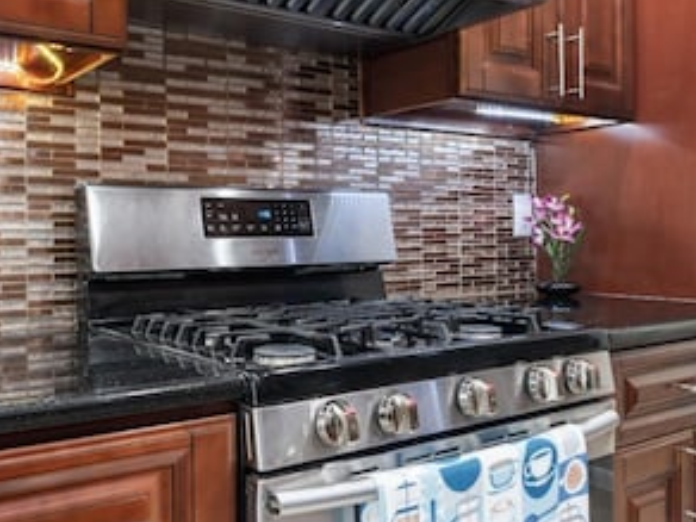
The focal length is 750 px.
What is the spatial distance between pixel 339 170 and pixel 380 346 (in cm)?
84

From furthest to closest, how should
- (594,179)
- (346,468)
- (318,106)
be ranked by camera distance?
(594,179), (318,106), (346,468)

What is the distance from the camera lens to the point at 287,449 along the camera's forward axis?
42.2 inches

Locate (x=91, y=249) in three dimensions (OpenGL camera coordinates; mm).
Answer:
(-535, 25, -1504)

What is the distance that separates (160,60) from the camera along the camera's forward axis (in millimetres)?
1696

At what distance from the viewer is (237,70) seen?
1.83 metres

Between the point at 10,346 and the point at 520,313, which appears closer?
the point at 10,346

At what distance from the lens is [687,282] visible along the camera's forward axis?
2.25 m

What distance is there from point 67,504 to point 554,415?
0.93m

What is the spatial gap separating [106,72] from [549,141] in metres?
1.50

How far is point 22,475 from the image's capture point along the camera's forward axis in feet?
2.81

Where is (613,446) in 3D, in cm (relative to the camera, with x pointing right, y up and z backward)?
(52, -37, -161)

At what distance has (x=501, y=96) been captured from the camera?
191 centimetres

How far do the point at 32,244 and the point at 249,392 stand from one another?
0.73m

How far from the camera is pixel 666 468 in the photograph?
179 centimetres

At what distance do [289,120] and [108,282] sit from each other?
2.18 ft

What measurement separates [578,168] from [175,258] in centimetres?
141

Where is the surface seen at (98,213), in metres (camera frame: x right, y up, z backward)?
(-0.53, 0.10, -1.52)

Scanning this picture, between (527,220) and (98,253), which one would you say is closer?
(98,253)

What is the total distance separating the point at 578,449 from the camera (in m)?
1.45

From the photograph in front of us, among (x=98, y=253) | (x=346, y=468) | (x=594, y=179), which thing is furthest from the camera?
(x=594, y=179)

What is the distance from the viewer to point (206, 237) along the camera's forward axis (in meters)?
1.68

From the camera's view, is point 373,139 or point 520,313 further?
point 373,139
